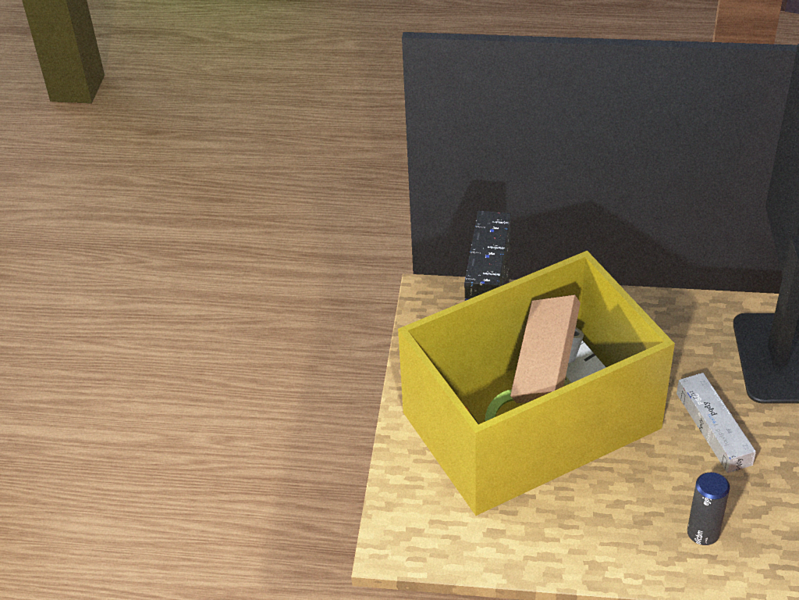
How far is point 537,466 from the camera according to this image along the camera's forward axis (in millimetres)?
2258

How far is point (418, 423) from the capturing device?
7.755 feet

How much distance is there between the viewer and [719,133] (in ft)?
8.57

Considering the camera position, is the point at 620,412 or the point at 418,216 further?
the point at 418,216

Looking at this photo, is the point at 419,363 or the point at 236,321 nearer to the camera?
the point at 419,363

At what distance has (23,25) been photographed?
5028 mm

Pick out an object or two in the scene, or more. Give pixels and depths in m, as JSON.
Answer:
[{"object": "box", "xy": [545, 348], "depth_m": 2.267}]

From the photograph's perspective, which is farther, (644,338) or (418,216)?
(418,216)

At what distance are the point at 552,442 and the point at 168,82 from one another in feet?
9.51

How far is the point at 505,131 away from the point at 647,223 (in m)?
0.37

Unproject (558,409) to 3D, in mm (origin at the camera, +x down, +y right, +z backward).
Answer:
(177, 257, -2178)

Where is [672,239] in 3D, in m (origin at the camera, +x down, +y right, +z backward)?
(-0.127, 0.573, -2.818)

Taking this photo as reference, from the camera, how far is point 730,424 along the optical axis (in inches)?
91.59

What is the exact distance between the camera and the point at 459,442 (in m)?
2.20

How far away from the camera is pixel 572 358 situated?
2356 mm

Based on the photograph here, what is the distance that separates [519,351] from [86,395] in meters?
1.67

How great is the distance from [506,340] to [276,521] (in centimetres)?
119.7

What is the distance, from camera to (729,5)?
3296mm
